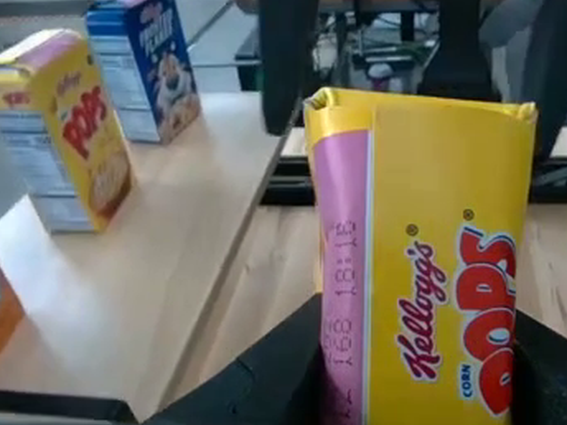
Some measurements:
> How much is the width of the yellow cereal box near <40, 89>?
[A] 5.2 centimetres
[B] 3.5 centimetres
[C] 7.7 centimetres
C
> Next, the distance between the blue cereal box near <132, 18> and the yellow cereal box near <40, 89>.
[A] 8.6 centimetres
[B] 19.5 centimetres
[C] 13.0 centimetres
C
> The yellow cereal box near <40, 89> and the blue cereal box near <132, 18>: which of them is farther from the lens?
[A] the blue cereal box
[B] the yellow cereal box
A
